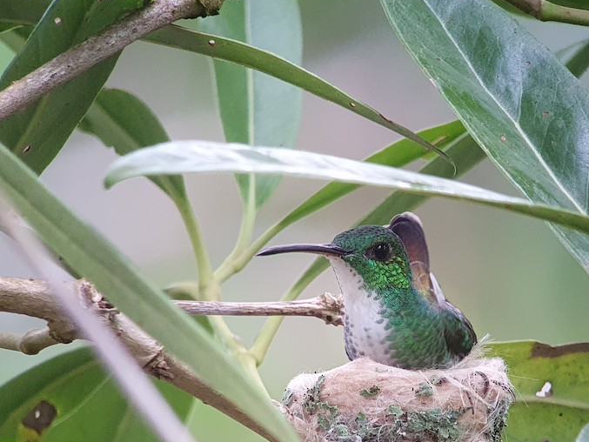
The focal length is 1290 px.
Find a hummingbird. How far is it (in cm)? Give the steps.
Position in the image: (391, 296)
Edges: (342, 233), (451, 364)
Span in the image = sqrt((451 - 342)^2 + (364 - 233)^2) = 170 px
Actual span: about 3.2 cm
Distance = focal length * actual span / span in the image = 1290 * 3.2 / 170 = 24.3 cm
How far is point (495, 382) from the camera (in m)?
0.208
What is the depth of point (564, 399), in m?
0.213
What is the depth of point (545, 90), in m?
0.191
